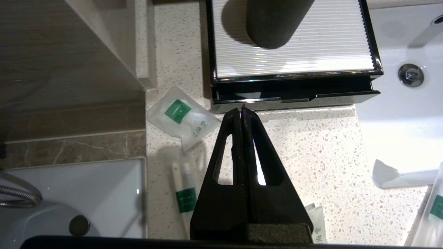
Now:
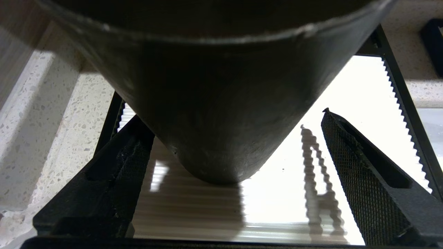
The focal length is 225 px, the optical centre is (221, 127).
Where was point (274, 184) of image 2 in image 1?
[296, 47]
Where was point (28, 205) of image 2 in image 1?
[157, 85]
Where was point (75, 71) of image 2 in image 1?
[152, 4]
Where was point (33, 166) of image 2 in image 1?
[153, 63]
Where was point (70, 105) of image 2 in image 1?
[156, 27]
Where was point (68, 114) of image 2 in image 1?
[157, 33]
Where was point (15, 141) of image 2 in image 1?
[148, 47]
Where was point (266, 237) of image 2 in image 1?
[294, 68]
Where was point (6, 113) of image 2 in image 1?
[138, 31]
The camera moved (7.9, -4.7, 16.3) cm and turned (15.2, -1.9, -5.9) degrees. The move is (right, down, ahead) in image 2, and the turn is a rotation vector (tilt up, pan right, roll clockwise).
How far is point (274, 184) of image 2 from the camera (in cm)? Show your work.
Same point in image 1: (296, 47)
Lens distortion: small
Without the rotation = (296, 47) rotated by (-15.2, 1.9, 5.9) degrees = (305, 117)
Shift in y = 117 - 184 = -67 px
Pixels from centre = 117 - 127 = -10 px
Depth = (focal length * move down - pixels from centre * move ahead) / shift = (225 * (-4.7) - (-10) * 16.3) / (-67) = (-1057.5 - (-163)) / (-67) = -894.5 / (-67) = 13.4 cm
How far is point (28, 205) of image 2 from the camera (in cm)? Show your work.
Same point in image 1: (157, 85)
Lens distortion: small
Without the rotation = (157, 85) rotated by (-15.2, 1.9, 5.9) degrees = (168, 139)
Shift in x = 168 - 28 = 140 px
Pixels from centre = 168 - 221 = -53 px
Depth = (focal length * move right - pixels from centre * move ahead) / shift = (225 * 7.9 - (-53) * 16.3) / 140 = (1777.5 - (-863.9)) / 140 = 2641.4 / 140 = 18.9 cm
